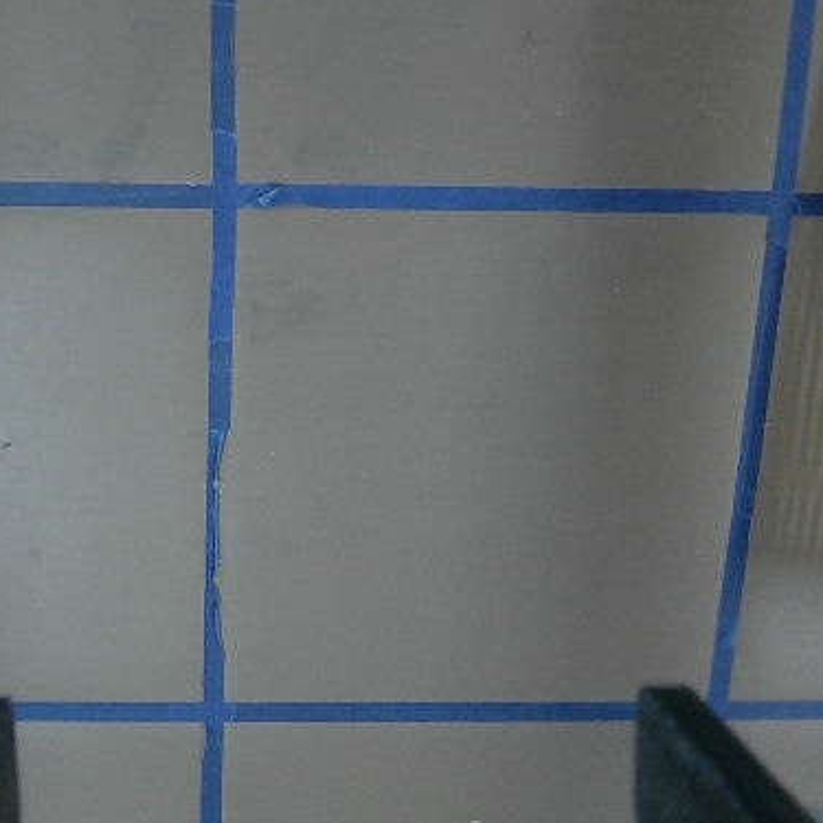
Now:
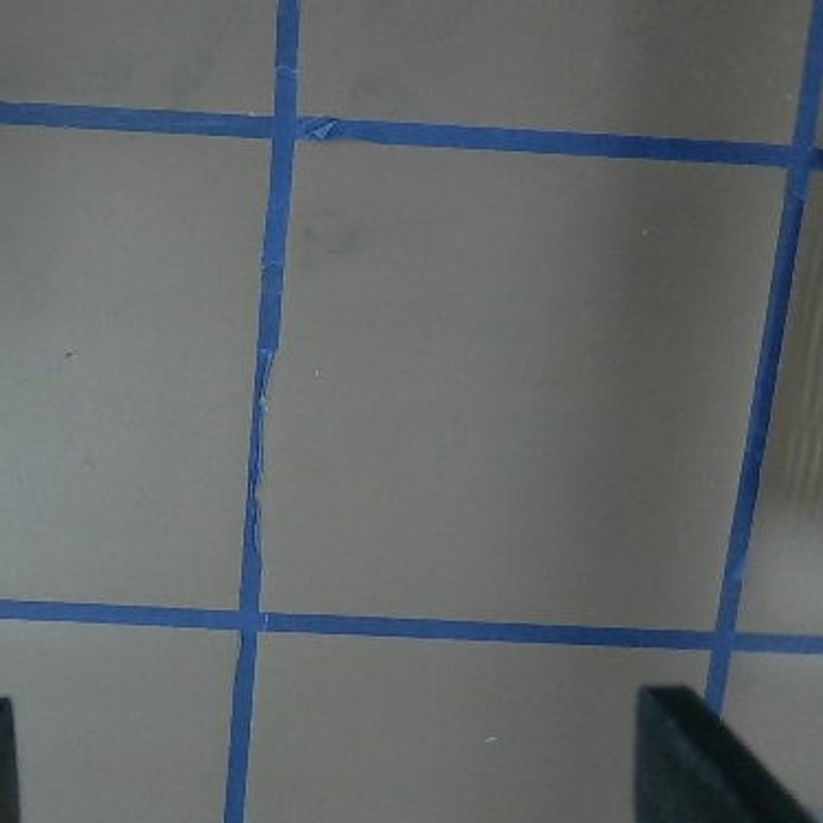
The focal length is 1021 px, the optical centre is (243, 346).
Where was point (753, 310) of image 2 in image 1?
[737, 366]
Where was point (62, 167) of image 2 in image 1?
out of view
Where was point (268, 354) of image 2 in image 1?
[220, 434]
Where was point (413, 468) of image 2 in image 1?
[381, 547]
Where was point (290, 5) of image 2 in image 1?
[225, 65]
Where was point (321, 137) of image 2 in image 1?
[265, 204]
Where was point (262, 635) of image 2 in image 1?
[228, 726]
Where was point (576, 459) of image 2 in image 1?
[553, 530]
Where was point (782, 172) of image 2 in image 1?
[762, 220]
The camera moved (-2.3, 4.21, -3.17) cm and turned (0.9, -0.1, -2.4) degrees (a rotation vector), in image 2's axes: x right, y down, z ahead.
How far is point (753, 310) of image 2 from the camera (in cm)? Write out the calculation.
Match in image 1: (737, 366)
Lens distortion: small
Without the rotation = (737, 366) rotated by (-0.9, 0.1, 2.4) degrees = (738, 403)
Disparity in y = 403 − 310 = 93 px
Pixels from centre = 403 − 346 = 57 px
Depth = (focal length × move down − pixels from centre × move ahead) ÷ disparity = (1021 × 4.21 − 57 × (-3.17)) ÷ 93 = (4298.41 − (-180.69)) ÷ 93 = 4479.1 ÷ 93 = 48.2 cm
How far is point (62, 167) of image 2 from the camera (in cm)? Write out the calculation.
Match in image 1: out of view, so can't triangulate
Depth ≈ 46.2 cm
